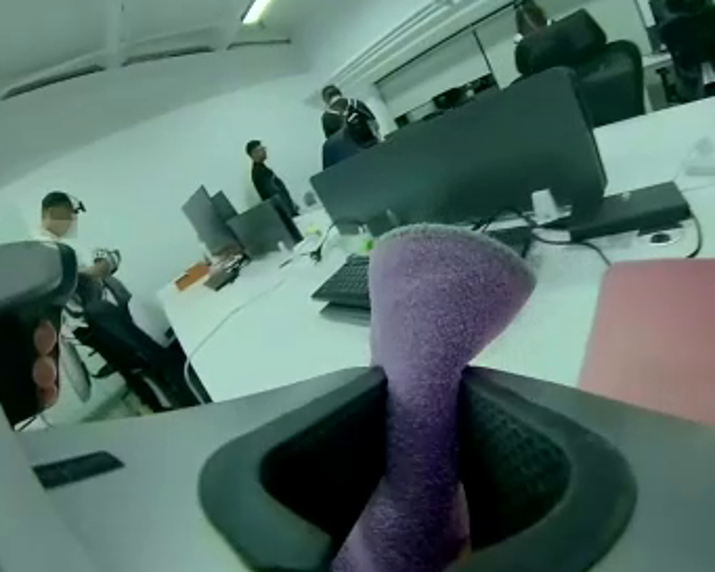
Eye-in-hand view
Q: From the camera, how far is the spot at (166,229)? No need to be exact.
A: ~344 cm
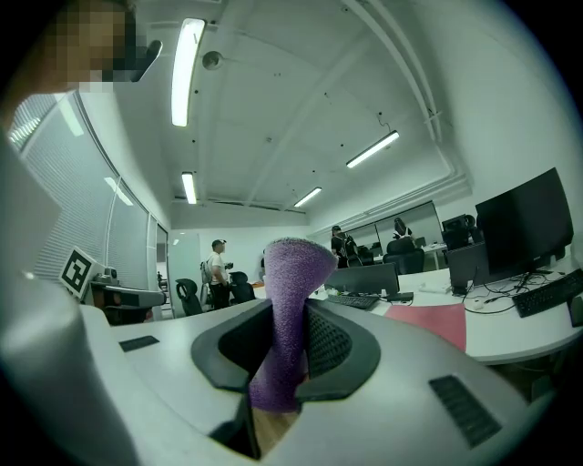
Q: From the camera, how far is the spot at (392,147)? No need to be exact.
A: ~265 cm
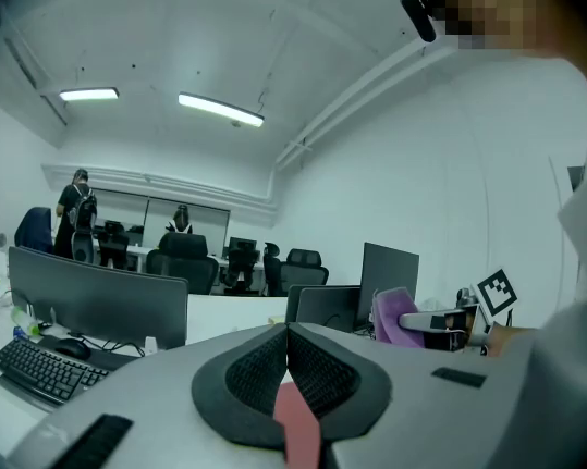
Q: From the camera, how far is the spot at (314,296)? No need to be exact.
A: ~63 cm
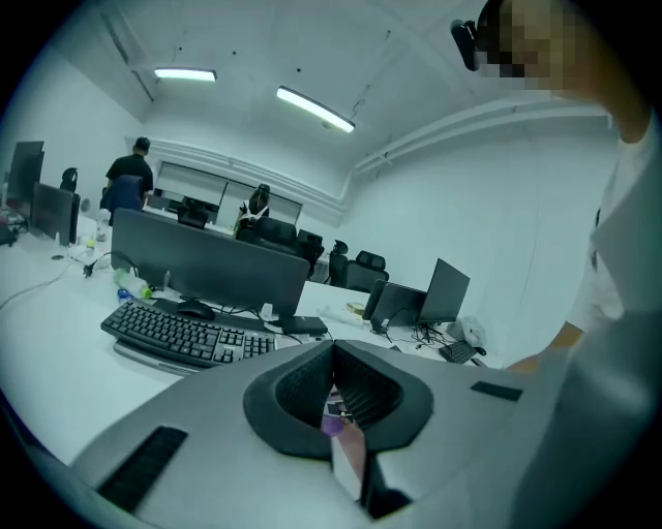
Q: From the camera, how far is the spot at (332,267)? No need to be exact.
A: ~227 cm
